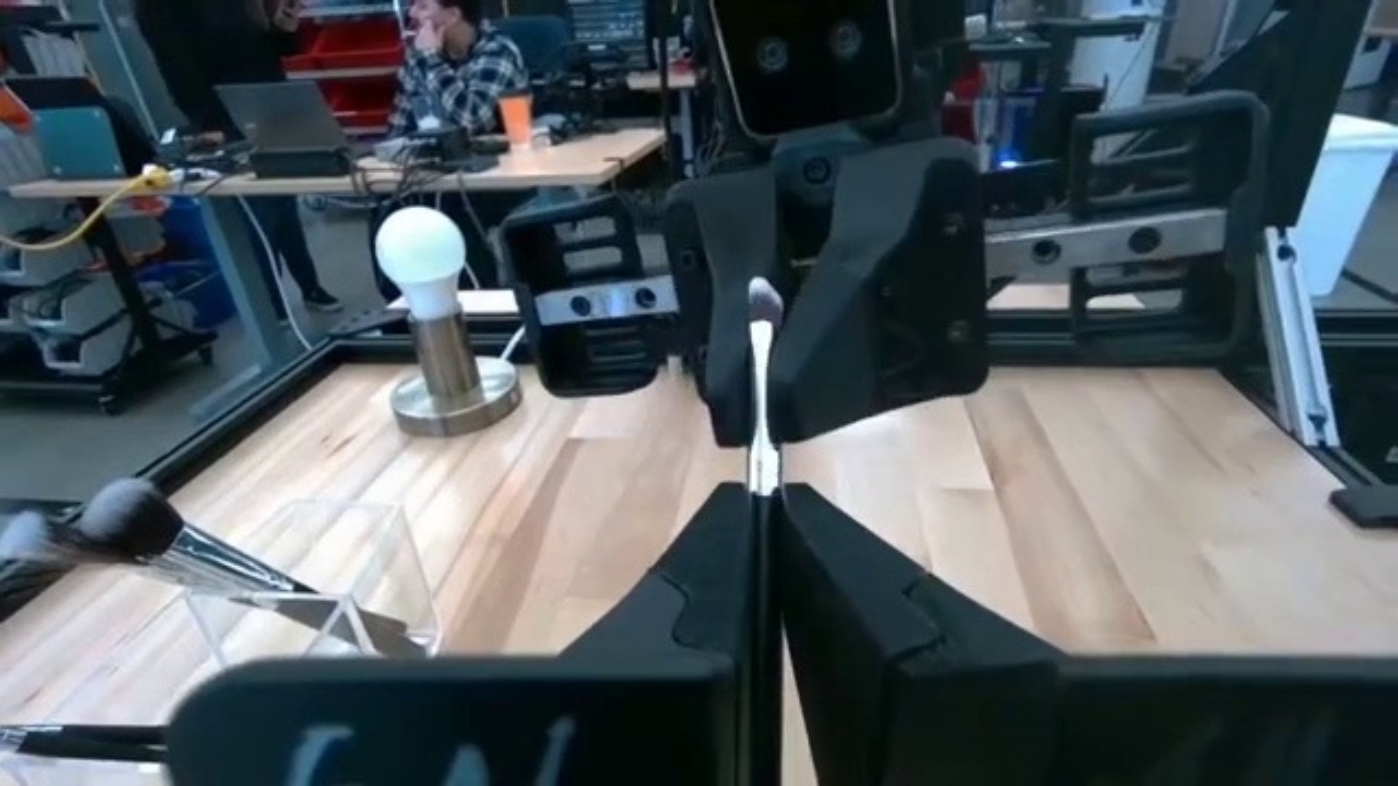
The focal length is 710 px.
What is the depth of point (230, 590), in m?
0.26
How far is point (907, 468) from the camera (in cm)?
43.6
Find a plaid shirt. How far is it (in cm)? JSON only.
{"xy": [448, 86], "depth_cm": 233.3}
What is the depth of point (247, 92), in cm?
198.6
